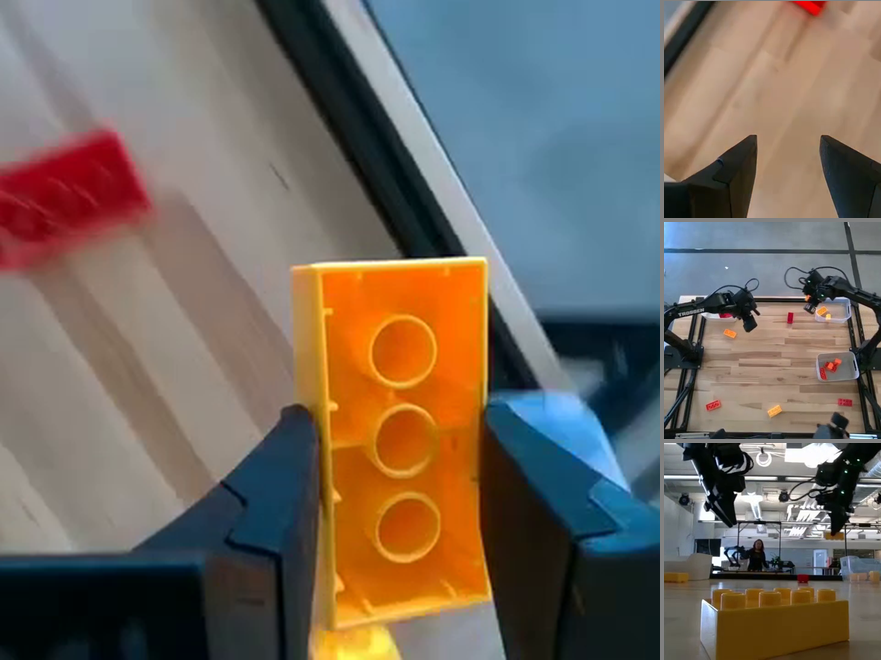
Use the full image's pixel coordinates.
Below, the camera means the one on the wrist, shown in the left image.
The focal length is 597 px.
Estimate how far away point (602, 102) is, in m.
1.336
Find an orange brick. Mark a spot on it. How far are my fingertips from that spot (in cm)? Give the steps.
Where the fingertips would meet: at (391, 434), depth ≈ 10.9 cm
Orange brick: at (398, 431), depth ≈ 10.0 cm
Ahead = object depth - fingertip depth = 10.0 - 10.9 = -0.9 cm
Right of the fingertips ≈ 0.0 cm
Down from the fingertips ≈ -0.2 cm
Distance = √(ahead² + right² + down²) = √((-0.9)² + 0.0² + (-0.2)²) = 0.9 cm
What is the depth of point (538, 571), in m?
0.068
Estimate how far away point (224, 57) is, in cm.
25.9
